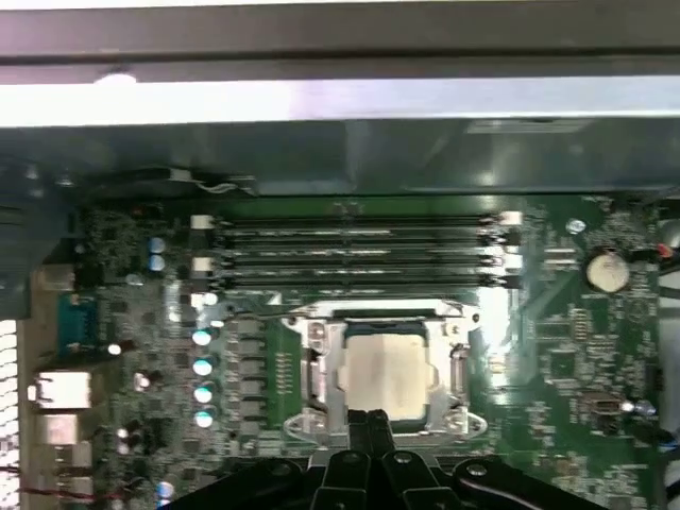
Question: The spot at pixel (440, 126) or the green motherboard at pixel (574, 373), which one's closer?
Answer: the spot at pixel (440, 126)

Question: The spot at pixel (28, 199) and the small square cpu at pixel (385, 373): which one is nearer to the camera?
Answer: the spot at pixel (28, 199)

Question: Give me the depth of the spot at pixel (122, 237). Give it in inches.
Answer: about 8.5 inches

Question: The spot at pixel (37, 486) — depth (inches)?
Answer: about 7.5 inches

